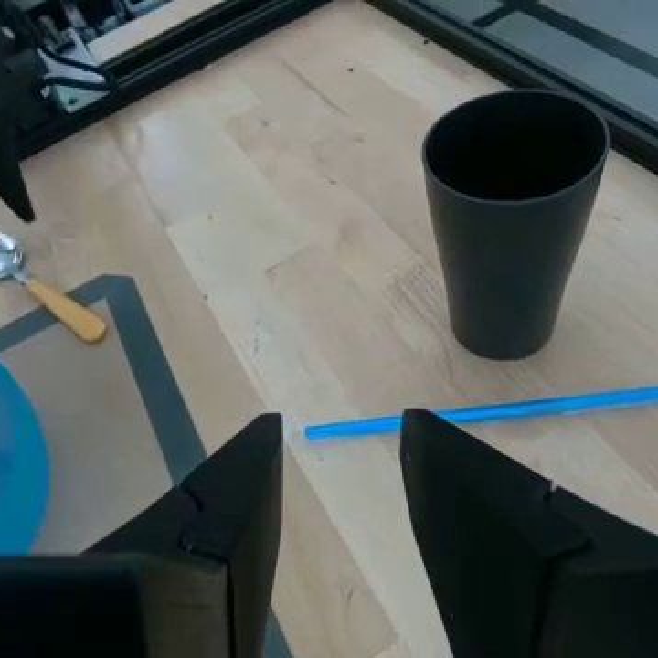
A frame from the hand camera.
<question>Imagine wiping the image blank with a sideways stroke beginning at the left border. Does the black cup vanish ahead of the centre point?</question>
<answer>no</answer>
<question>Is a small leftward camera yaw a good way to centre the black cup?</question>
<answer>no</answer>
